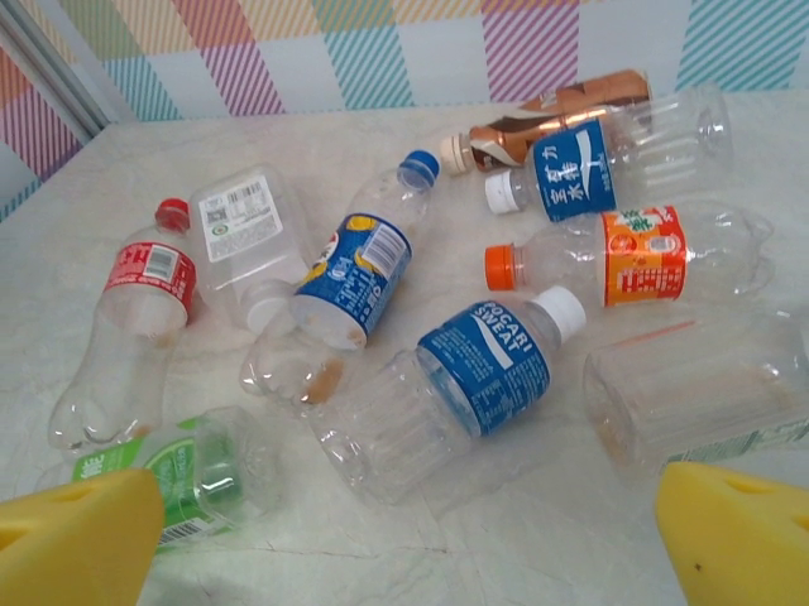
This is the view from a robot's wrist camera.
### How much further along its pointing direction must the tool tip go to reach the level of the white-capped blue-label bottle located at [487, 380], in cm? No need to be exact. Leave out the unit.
14

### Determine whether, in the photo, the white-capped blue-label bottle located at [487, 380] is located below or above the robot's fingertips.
above

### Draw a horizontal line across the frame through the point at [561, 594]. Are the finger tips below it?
no

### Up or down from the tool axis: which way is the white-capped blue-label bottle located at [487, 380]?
down

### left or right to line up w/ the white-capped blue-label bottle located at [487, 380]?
right

